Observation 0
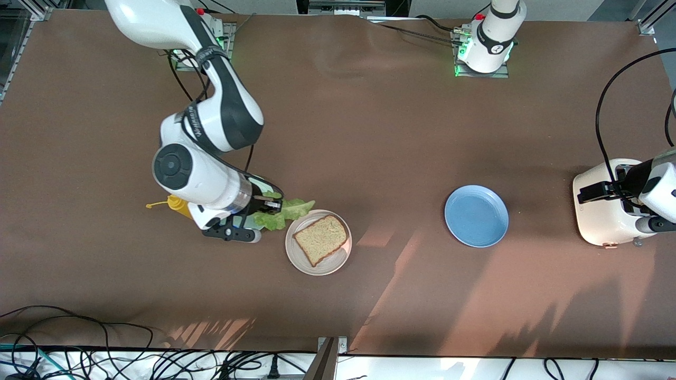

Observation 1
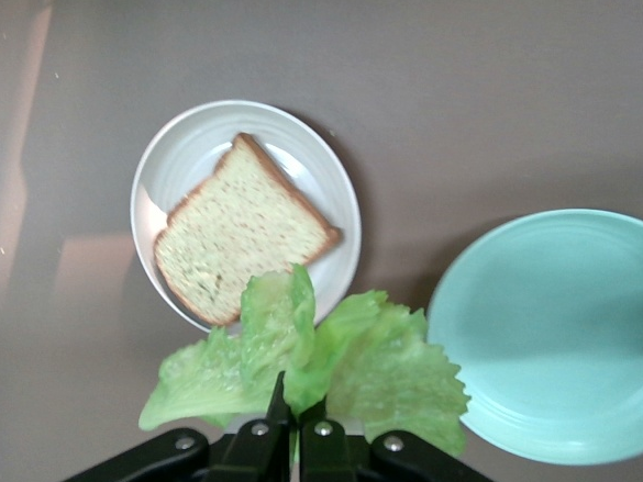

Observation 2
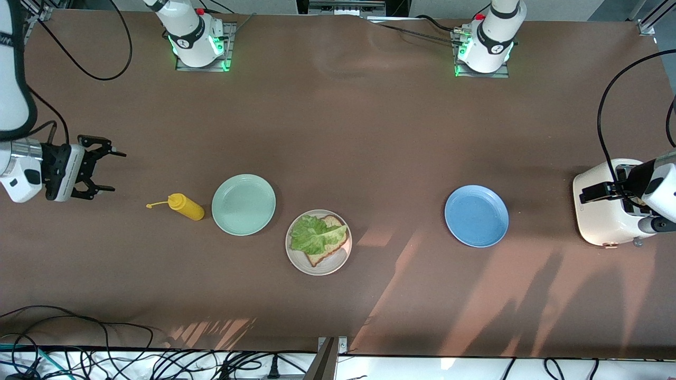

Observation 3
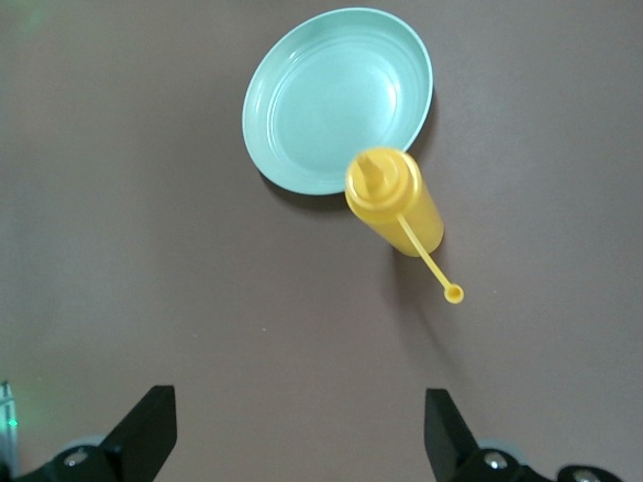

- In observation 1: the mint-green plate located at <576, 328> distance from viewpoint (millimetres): 317
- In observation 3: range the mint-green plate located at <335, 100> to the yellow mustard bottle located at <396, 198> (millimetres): 235
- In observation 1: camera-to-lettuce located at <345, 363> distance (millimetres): 144
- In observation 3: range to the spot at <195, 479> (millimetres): 411
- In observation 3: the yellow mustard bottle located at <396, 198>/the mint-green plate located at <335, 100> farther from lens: mint-green plate
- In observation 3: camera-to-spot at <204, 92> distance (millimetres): 519
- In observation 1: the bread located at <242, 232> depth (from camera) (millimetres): 348
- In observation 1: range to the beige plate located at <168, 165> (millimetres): 366
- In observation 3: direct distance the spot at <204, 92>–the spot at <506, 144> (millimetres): 352
